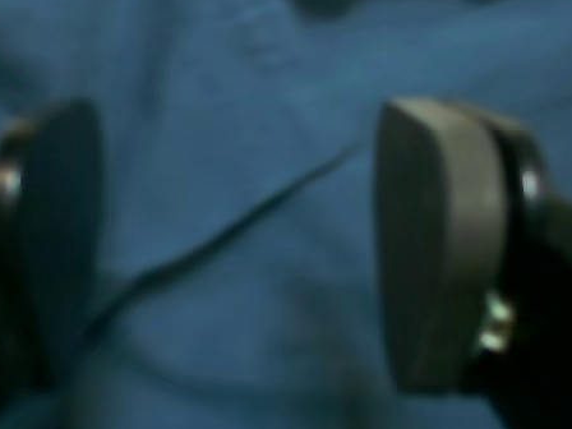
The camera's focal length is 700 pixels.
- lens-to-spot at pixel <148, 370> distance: 0.18 m.
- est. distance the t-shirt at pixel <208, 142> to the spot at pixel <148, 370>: 0.07 m.
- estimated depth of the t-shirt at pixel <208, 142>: 0.20 m.
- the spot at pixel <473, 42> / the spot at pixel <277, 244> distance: 0.09 m.
